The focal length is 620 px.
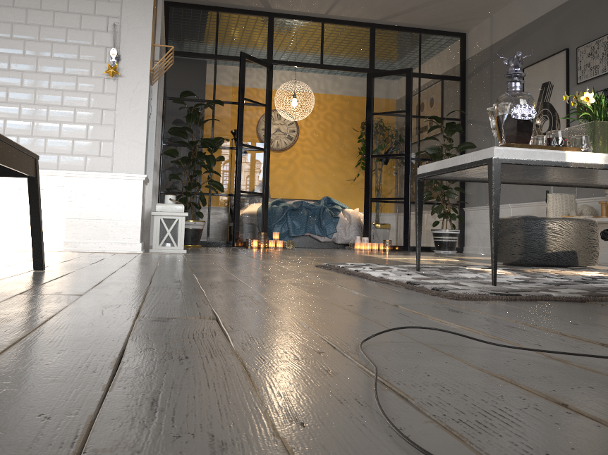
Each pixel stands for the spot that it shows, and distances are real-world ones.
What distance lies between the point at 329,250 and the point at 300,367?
6.60 m

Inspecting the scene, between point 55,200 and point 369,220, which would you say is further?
point 369,220

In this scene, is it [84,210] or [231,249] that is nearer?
[84,210]

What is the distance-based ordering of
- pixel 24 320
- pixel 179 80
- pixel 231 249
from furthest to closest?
pixel 179 80, pixel 231 249, pixel 24 320

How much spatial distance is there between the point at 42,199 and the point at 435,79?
5488mm

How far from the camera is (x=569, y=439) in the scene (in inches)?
22.1

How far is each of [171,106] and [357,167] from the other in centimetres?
415

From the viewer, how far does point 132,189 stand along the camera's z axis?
15.6 feet

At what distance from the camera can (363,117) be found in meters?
10.8

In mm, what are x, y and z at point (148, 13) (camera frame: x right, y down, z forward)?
(-1208, -1665, 4750)

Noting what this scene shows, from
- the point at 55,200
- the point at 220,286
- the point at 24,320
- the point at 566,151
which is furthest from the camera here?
the point at 55,200

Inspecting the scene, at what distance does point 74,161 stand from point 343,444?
4.50 m

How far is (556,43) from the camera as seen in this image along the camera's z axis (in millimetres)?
6315

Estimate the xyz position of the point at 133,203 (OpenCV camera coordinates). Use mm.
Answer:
(-1289, -181, 4747)

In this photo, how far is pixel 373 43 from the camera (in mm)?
8061

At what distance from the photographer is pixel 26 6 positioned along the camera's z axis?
457 cm

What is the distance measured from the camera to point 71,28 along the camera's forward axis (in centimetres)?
464

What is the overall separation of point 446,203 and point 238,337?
750cm

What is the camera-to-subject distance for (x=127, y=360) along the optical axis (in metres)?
0.85

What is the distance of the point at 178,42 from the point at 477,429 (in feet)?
24.9

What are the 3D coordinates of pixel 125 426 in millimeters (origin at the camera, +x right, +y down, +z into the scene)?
(-154, 172, 558)

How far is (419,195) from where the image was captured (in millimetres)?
2865

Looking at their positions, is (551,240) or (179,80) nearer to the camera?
(551,240)
